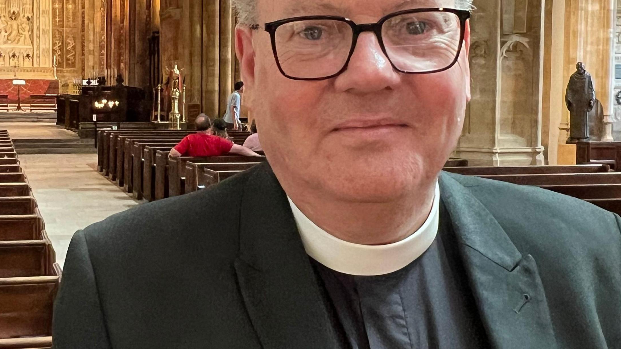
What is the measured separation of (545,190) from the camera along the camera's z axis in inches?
46.6

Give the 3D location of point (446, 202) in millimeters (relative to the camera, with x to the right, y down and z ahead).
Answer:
(185, 38, 1101)

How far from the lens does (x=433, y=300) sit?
102 cm

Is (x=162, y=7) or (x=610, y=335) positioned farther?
(x=162, y=7)

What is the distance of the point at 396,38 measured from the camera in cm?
94

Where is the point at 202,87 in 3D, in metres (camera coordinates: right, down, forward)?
(-2.32, -1.88, 16.54)

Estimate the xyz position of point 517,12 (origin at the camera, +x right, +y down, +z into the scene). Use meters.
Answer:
(2.10, -1.66, 8.14)

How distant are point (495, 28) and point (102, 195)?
5151 millimetres

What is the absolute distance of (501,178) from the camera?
5835 millimetres

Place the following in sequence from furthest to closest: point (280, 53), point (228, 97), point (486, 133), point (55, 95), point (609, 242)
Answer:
1. point (55, 95)
2. point (228, 97)
3. point (486, 133)
4. point (609, 242)
5. point (280, 53)

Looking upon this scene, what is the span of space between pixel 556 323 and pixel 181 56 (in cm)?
1623

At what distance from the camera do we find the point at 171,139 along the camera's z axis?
11.2 meters

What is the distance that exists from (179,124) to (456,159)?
30.5ft

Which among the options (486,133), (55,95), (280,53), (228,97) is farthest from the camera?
(55,95)

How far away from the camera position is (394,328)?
98 cm

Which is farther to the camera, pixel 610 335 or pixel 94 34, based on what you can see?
pixel 94 34

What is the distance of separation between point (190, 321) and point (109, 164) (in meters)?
11.5

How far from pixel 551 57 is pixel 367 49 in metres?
17.9

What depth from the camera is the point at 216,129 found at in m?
8.89

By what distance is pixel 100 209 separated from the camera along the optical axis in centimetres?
861

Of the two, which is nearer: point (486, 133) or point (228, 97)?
point (486, 133)

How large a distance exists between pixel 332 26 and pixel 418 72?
115 millimetres

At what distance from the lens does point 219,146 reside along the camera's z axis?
8.05 meters
